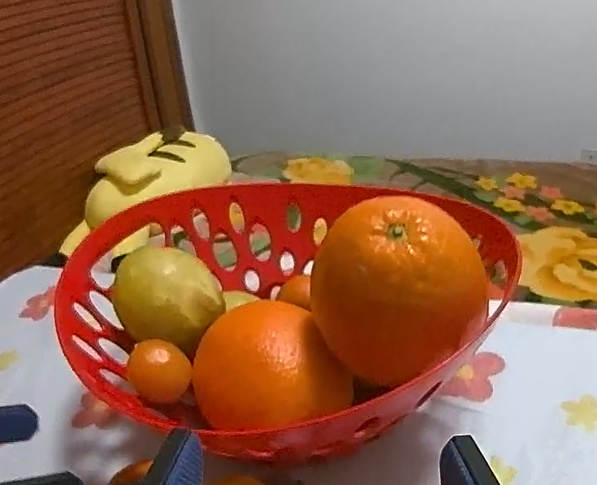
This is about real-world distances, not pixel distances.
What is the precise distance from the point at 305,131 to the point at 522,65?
1015 millimetres

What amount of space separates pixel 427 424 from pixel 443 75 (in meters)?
1.937

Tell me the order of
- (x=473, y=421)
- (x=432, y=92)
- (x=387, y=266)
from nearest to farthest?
(x=387, y=266)
(x=473, y=421)
(x=432, y=92)

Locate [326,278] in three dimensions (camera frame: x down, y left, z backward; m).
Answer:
(0.015, -0.011, -0.204)

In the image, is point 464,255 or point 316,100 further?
point 316,100

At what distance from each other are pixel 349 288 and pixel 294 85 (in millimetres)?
2137

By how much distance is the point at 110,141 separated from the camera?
1180mm

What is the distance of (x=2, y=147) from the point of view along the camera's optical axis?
87.5 cm

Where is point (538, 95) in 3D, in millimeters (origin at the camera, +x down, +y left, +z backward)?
(-633, -968, -1833)

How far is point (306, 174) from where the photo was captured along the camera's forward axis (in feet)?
4.568

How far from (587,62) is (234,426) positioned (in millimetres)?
2058

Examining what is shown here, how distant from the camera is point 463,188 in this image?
48.30 inches

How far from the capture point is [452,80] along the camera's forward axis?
194.4cm

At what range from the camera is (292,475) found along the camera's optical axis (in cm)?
24.6

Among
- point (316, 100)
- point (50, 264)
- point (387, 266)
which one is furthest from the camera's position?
point (316, 100)

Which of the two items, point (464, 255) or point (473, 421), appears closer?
point (464, 255)

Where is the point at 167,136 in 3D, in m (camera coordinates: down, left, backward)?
(-0.272, 0.330, -1.221)

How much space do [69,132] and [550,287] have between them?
106.1 centimetres

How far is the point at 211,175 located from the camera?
3.998 ft

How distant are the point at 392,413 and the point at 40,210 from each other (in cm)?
100.6

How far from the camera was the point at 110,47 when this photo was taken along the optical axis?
3.744ft

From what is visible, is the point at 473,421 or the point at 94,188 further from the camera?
the point at 94,188

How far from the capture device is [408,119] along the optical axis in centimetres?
209.4
